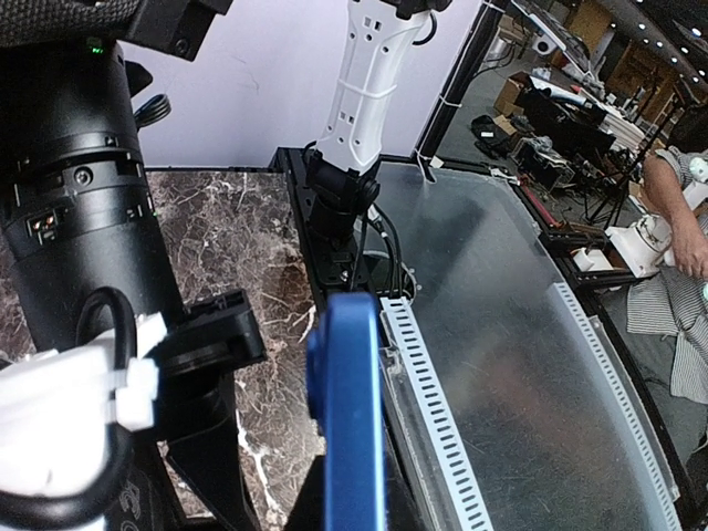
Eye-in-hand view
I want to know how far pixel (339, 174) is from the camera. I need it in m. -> The camera is 0.425 meters from pixel (339, 174).
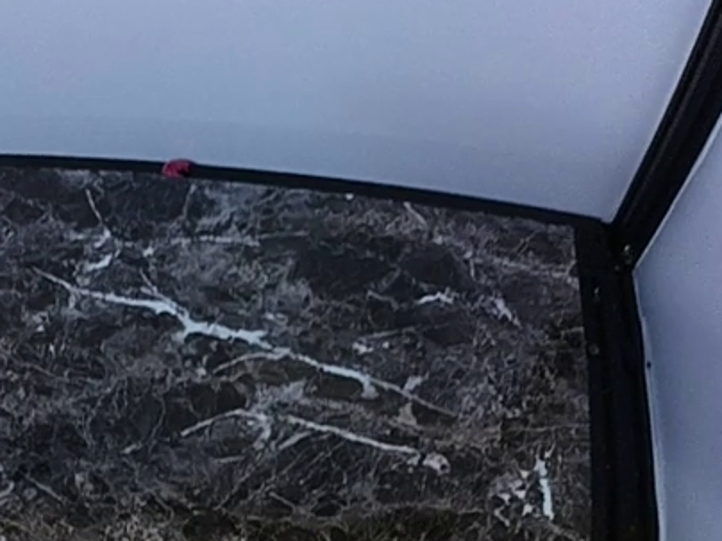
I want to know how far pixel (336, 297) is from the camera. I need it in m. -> The camera is 0.435 meters from pixel (336, 297).
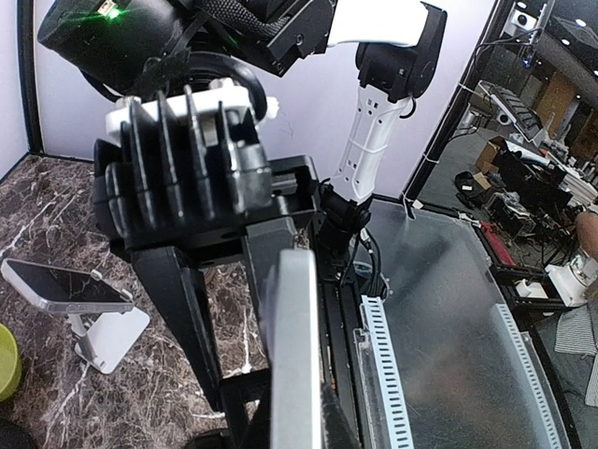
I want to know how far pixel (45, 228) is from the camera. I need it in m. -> The camera is 0.469 meters from pixel (45, 228).
